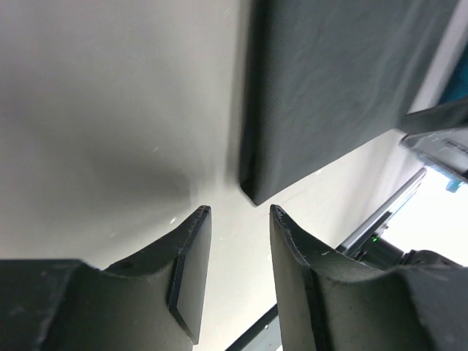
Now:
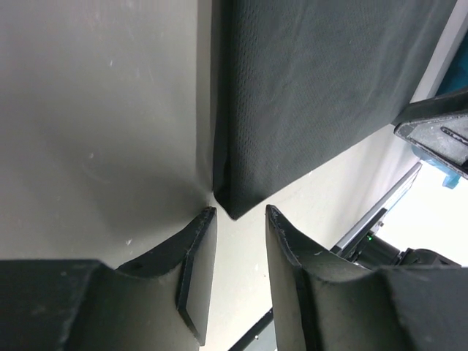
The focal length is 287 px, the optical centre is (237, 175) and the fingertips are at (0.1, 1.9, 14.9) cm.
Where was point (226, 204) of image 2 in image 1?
[249, 193]
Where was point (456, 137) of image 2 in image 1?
[460, 147]
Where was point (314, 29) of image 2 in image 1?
[323, 52]
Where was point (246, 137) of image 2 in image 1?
[269, 137]
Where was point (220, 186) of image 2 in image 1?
[245, 178]
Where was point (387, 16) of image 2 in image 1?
[385, 39]
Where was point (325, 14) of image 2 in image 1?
[333, 41]
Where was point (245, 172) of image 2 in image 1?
[267, 166]
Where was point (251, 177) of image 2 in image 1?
[271, 170]
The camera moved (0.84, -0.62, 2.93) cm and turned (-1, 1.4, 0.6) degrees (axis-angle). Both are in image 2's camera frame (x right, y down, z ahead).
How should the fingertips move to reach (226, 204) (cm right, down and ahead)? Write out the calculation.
Same point in image 1: (249, 193)
Lens distortion: small
Without the rotation = (249, 193) rotated by (1, -1.4, -0.6) degrees = (242, 188)
Disparity in x = 242 − 226 = 16 px
Pixels from centre = 242 − 237 = 5 px
Depth = (focal length × move right − pixels from centre × move ahead) / disparity = (287 × 0.84 − 5 × 2.93) / 16 = (241.08 − 14.65) / 16 = 226.43 / 16 = 14.2 cm
Right of the camera = (x − centre x) × depth / focal length = (226 − 237) × 14.2 / 287 = -0.5 cm
Down from the camera = (y − centre y) × depth / focal length = (204 − 175) × 14.2 / 287 = 1.4 cm
Offset = (right, down, depth) − fingertips = (-0.5, 1.4, 14.2) − (0.1, 1.9, 14.9) = (-0.6, -0.5, -0.7) cm
Between the fingers? yes
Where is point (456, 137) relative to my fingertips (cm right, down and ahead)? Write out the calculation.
Same point in image 1: (460, 147)
Lens distortion: small
Without the rotation = (460, 147) rotated by (1, -1.4, -0.6) degrees = (449, 140)
Disparity in x = 449 − 456 = -7 px, too small to triangulate
Estimated depth ≈ 24.6 cm
Right of the camera ≈ 19.1 cm
Down from the camera ≈ -3.4 cm
Offset = (right, down, depth) − fingertips = (19.1, -3.4, 24.6) − (0.1, 1.9, 14.9) = (19.0, -5.3, 9.7) cm
Between the fingers? no
